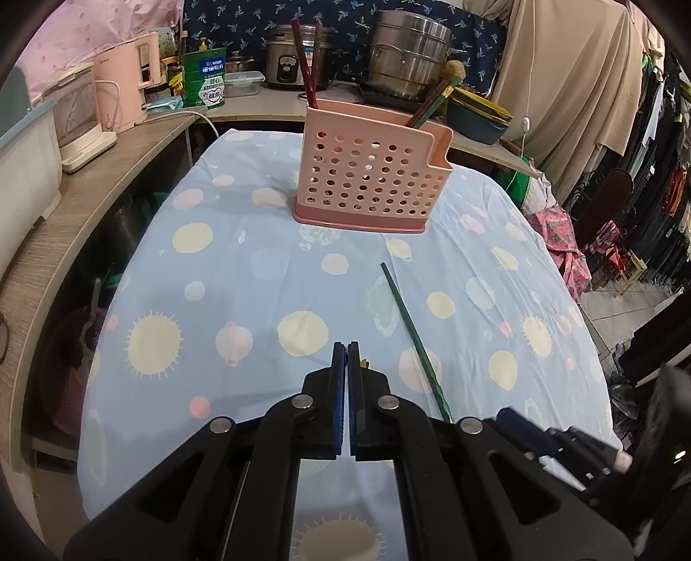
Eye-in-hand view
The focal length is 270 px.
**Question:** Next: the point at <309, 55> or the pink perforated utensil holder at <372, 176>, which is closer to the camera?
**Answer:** Out of the point at <309, 55> and the pink perforated utensil holder at <372, 176>, closest to the camera is the pink perforated utensil holder at <372, 176>.

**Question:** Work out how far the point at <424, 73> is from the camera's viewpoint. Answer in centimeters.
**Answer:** Measured from the camera, the point at <424, 73> is 63.8 cm away.

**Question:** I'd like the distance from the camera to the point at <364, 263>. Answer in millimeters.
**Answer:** The depth of the point at <364, 263> is 302 mm.

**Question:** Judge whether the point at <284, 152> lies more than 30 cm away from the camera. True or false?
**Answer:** True.

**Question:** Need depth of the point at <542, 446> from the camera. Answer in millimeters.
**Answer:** The depth of the point at <542, 446> is 107 mm.

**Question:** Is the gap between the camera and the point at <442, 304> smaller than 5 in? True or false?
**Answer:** False.

